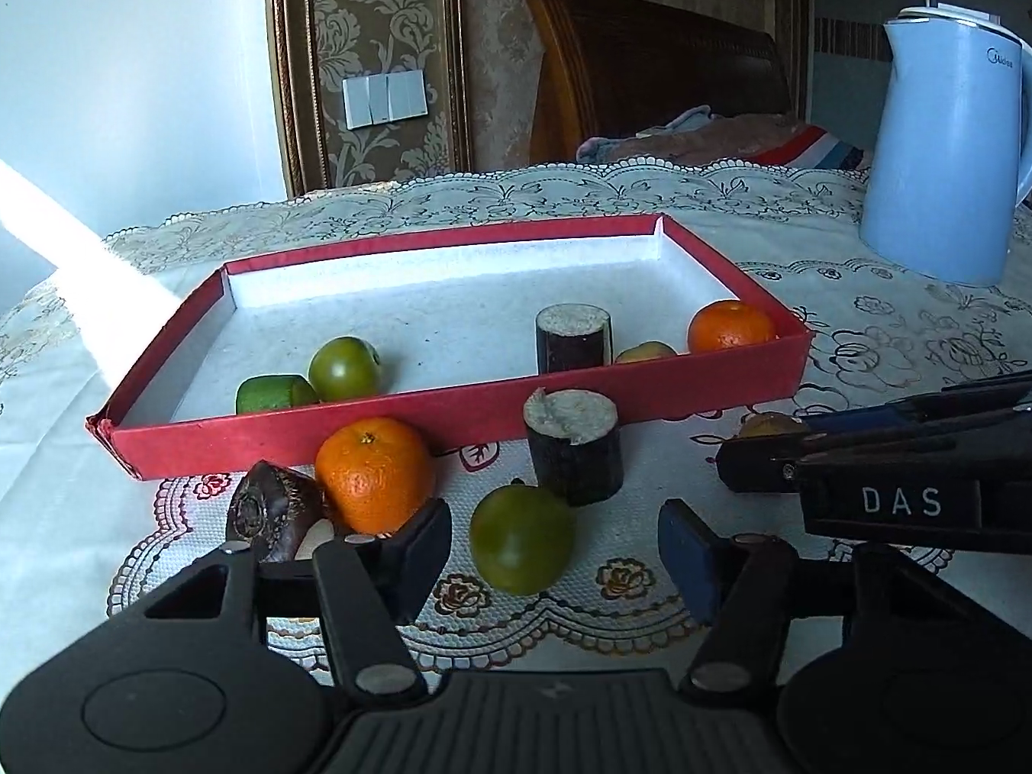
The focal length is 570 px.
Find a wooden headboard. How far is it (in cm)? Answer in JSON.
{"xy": [627, 63], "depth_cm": 132.3}
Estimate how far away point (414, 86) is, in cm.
93.2
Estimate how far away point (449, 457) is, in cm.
22.7
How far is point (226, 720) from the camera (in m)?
0.05
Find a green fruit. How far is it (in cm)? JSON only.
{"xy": [520, 535], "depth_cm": 16.1}
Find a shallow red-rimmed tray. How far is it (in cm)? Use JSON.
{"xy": [456, 291], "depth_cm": 36.0}
